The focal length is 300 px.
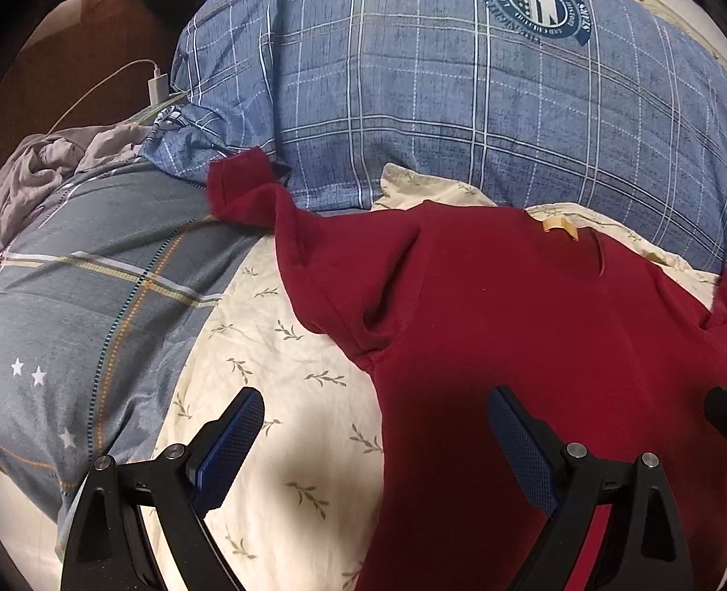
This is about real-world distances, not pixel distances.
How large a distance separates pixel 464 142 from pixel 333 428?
1.038ft

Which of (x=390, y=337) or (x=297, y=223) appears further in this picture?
(x=297, y=223)

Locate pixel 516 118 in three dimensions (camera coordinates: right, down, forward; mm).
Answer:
(174, -208, 265)

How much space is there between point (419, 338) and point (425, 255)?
2.99 inches

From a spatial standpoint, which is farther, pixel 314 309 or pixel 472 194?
pixel 472 194

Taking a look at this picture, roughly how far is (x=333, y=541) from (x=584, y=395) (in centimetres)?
17.4

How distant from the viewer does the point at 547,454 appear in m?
0.063

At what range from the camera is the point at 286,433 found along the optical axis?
0.160 m

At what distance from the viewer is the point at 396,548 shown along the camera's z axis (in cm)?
10.5

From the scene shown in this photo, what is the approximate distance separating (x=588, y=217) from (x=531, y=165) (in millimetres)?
97

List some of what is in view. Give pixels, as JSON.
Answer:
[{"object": "white charger", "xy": [158, 87]}, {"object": "grey-blue pillow", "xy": [84, 290]}, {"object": "crumpled grey cloth", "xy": [41, 171]}]

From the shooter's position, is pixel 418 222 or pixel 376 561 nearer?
pixel 376 561

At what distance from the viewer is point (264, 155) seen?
322 mm

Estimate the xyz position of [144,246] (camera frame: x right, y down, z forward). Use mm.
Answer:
(-218, -50, 232)

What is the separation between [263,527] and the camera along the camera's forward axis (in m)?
0.119

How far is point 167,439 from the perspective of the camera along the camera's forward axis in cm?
15.8

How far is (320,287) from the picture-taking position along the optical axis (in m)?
0.180

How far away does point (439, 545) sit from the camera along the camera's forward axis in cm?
10.0
